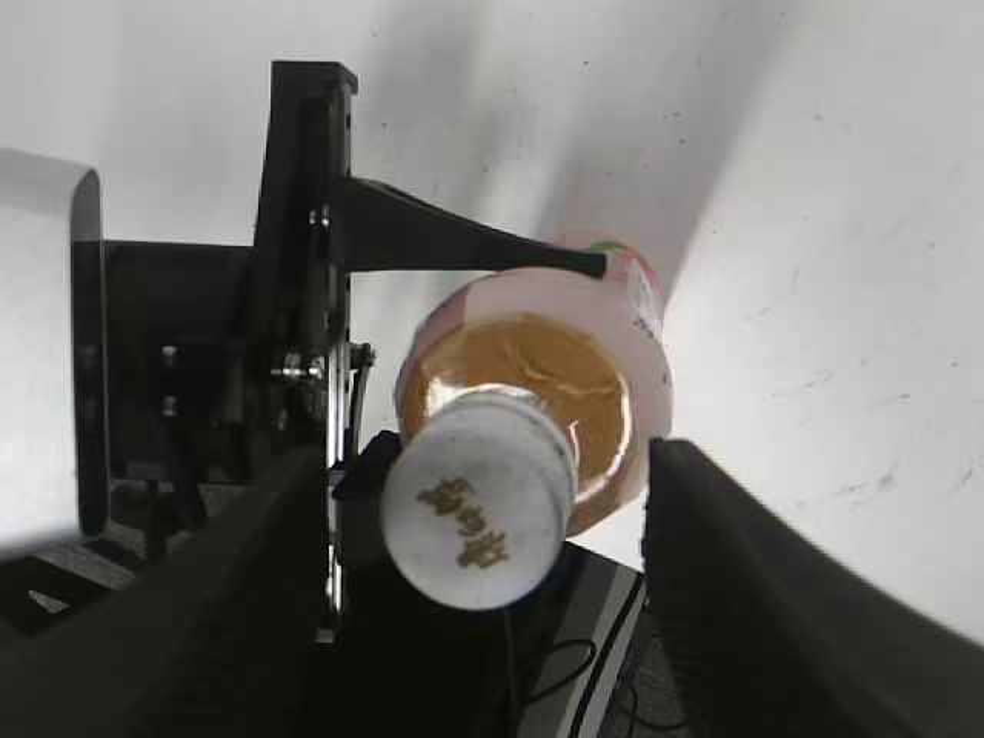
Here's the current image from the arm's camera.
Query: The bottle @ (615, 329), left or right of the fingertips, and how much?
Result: 2.7 cm to the right.
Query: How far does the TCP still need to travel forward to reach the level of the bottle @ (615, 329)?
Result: About 4.3 cm.
